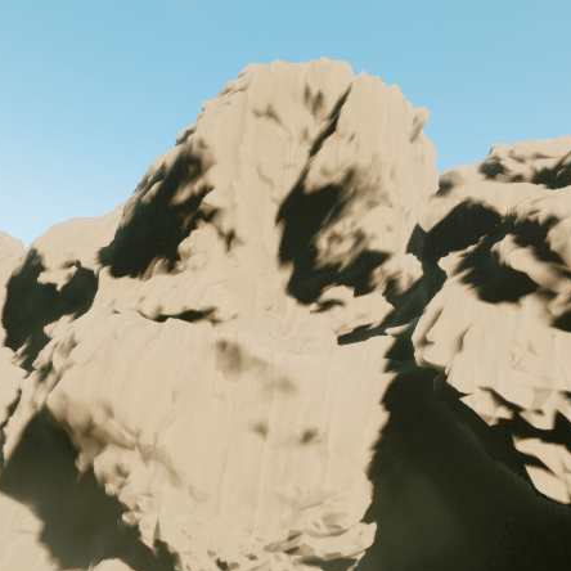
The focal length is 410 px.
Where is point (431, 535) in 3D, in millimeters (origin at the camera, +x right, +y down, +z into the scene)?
(6556, 11366, 18837)

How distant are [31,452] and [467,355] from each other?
83.7 ft

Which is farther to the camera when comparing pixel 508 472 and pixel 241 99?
pixel 241 99

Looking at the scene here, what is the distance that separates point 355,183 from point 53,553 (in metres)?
30.5

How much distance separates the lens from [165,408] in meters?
20.9

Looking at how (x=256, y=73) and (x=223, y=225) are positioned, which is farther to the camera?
(x=256, y=73)

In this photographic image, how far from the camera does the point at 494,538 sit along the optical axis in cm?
1773

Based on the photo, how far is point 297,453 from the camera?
21.1 m

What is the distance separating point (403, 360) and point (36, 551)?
24.9 meters

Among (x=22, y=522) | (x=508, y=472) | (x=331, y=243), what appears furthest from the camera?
(x=331, y=243)

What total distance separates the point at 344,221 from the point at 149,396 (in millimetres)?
19660

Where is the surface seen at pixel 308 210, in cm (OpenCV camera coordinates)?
(153, -551, 3057)

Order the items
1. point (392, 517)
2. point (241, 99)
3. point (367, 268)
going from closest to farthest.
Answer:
point (392, 517), point (241, 99), point (367, 268)

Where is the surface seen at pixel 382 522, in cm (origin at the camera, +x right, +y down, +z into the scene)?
(484, 1202, 2086)

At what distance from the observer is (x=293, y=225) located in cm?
3111

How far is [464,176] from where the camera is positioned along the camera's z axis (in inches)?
1791

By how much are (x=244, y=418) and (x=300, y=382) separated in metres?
3.68

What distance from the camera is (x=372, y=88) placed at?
32.3 metres

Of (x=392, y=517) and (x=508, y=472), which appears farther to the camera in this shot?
(x=392, y=517)

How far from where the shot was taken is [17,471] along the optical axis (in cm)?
2360

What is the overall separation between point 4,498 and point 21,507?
1.19m

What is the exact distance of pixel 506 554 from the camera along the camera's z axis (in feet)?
56.3

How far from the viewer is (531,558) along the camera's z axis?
1688 centimetres
